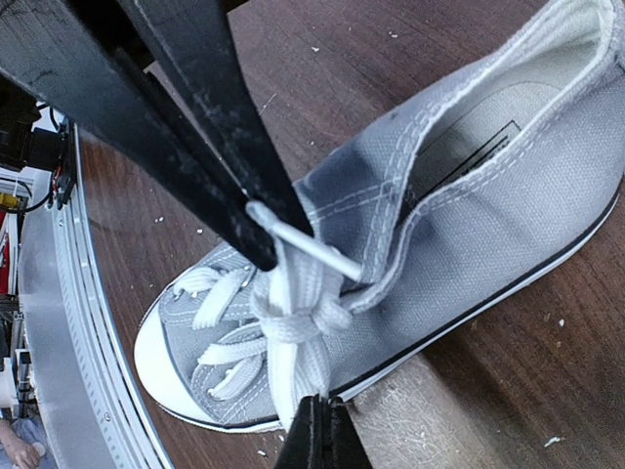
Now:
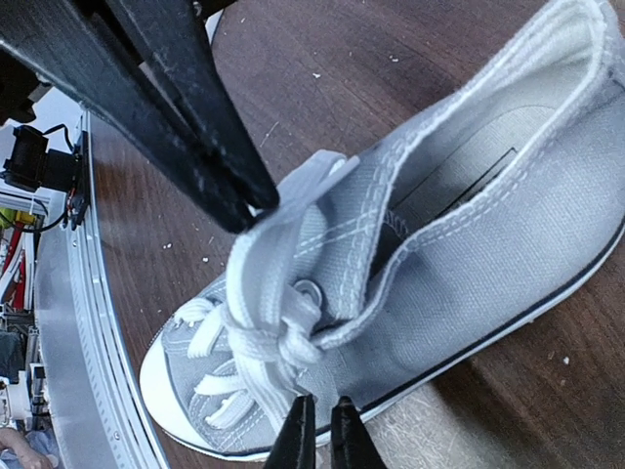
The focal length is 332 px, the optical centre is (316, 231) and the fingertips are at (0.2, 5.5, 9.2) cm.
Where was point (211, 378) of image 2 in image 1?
[217, 347]
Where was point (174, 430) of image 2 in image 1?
[172, 405]
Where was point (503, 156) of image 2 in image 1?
[503, 128]
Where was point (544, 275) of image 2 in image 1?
[545, 238]
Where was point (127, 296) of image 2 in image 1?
[116, 273]
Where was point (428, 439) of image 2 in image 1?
[429, 402]
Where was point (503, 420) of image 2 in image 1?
[502, 382]
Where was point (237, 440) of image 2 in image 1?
[240, 410]
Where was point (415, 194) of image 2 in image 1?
[418, 162]
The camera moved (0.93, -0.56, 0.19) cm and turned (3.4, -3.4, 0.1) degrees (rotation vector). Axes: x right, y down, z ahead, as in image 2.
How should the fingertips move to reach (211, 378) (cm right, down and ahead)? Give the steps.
Match in image 1: (217, 347)
Lens distortion: too large to triangulate
Depth ≈ 11.4 cm
Right of the camera ≈ -4.0 cm
Down from the camera ≈ 5.6 cm
Offset = (right, down, depth) - fingertips = (-4.0, 5.6, 11.4) - (0.2, 5.5, 9.2) = (-4.2, 0.1, 2.2) cm
Between the fingers? no
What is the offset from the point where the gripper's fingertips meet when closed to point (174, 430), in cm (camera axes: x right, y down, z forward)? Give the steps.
Match in image 1: (172, 405)
Lens distortion: too large to triangulate
Depth ≈ 14.0 cm
Right of the camera ≈ -7.4 cm
Down from the camera ≈ 10.3 cm
Offset = (right, down, depth) - fingertips = (-7.4, 10.3, 14.0) - (0.2, 5.5, 9.2) = (-7.6, 4.8, 4.8) cm
Between the fingers? no
